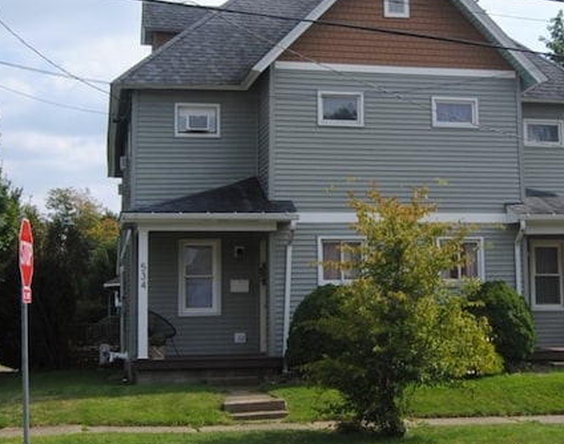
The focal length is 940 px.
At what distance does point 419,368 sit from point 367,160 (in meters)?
8.02

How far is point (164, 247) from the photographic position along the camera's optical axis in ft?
66.1

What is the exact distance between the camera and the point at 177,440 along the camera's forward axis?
12.5 m

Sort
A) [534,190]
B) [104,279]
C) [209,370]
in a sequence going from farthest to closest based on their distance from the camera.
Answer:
[104,279] > [534,190] > [209,370]

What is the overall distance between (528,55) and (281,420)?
36.3 ft

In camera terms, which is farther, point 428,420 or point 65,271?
point 65,271

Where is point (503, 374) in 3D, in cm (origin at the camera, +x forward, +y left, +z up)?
(1790, -420, -289)

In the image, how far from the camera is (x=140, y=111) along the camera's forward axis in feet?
66.1

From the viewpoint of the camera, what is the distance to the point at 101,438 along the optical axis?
41.4ft

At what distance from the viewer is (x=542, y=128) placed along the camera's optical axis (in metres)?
22.9

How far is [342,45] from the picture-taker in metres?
19.6

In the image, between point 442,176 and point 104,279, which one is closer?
point 442,176

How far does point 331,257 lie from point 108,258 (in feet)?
78.6

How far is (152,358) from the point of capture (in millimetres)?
18319

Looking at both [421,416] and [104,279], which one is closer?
[421,416]

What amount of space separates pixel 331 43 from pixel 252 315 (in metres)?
6.06

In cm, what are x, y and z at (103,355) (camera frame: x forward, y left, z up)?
(2290, 437, -327)

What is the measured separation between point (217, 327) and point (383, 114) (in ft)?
18.9

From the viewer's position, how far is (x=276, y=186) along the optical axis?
1922 cm

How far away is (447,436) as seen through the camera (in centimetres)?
1288

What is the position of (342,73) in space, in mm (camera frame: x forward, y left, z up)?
(19587, -1267, 3107)

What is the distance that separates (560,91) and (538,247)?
13.3 ft

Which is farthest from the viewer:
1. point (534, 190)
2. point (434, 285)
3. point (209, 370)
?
point (534, 190)
